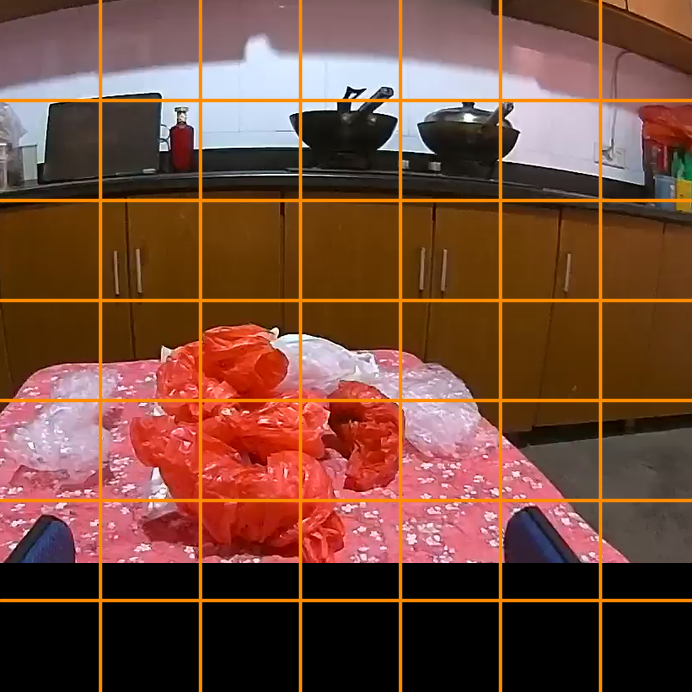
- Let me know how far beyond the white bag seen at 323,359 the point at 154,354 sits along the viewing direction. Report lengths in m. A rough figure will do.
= 0.8
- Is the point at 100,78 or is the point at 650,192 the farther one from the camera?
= point at 650,192
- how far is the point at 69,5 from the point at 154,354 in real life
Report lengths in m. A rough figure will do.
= 1.3
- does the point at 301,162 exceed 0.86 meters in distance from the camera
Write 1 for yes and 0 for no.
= 1
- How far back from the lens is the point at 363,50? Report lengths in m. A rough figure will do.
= 1.7
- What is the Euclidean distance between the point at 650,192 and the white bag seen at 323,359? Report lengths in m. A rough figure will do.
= 2.0
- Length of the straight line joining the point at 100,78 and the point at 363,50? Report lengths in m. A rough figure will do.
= 0.9
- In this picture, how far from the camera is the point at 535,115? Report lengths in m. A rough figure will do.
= 1.9
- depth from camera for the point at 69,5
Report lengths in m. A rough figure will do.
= 1.5
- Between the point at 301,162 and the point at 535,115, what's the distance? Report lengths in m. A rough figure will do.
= 0.9
